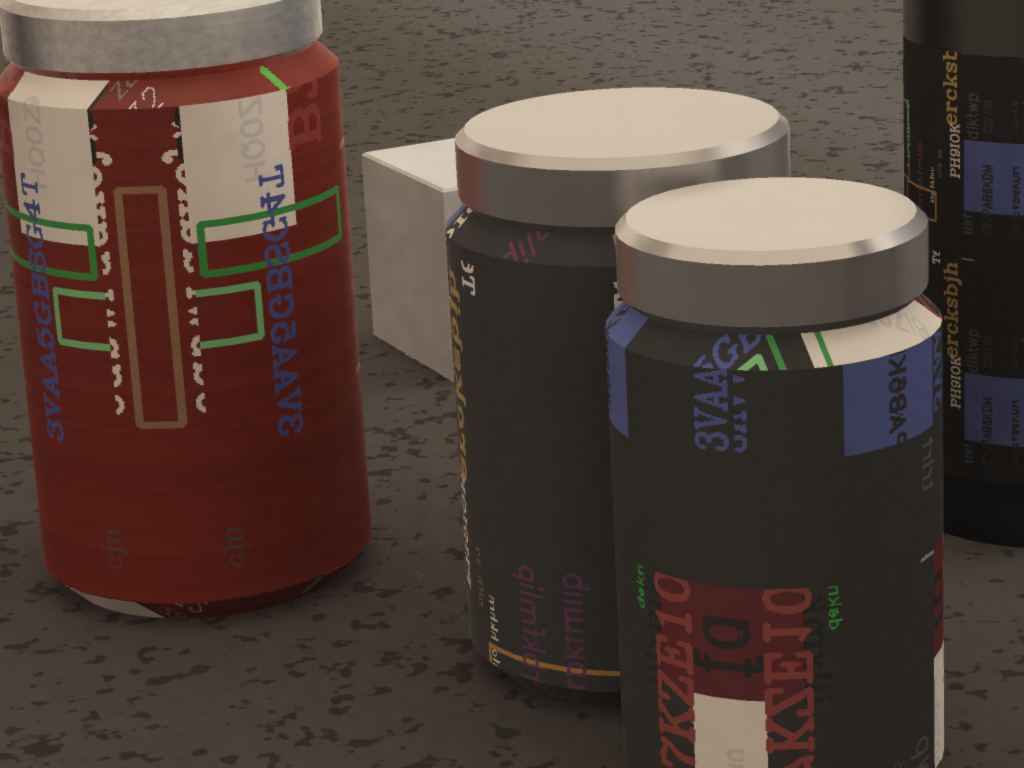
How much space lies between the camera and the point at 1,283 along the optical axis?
910mm

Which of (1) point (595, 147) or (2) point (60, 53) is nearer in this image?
(1) point (595, 147)

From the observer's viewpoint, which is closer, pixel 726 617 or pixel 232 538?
pixel 726 617

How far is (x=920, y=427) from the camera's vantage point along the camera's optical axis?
503 mm

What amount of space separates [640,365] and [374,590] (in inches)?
6.30

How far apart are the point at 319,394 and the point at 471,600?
0.07 m

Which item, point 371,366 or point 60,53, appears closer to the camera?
point 60,53

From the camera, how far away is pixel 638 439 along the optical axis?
1.659 ft

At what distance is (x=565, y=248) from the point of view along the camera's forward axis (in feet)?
1.79

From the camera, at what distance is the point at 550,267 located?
21.42 inches

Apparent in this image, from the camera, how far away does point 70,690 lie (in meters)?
0.60

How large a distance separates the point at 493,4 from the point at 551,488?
31.75 inches

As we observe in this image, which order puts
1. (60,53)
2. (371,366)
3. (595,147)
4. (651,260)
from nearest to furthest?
(651,260)
(595,147)
(60,53)
(371,366)

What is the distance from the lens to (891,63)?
1165 millimetres

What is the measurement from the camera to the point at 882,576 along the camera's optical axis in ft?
1.65

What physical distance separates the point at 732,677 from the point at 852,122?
0.59 metres

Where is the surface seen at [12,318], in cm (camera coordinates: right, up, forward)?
(-15.2, 2.0, 87.0)

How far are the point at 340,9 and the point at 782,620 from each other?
2.901 ft

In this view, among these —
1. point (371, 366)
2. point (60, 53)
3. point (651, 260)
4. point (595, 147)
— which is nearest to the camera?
point (651, 260)

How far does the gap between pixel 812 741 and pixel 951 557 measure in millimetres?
145

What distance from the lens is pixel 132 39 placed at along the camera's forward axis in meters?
0.59

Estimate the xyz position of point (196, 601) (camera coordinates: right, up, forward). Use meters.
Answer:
(-0.069, -0.048, 0.625)

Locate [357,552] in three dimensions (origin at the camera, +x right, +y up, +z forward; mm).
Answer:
(-35, -38, 647)
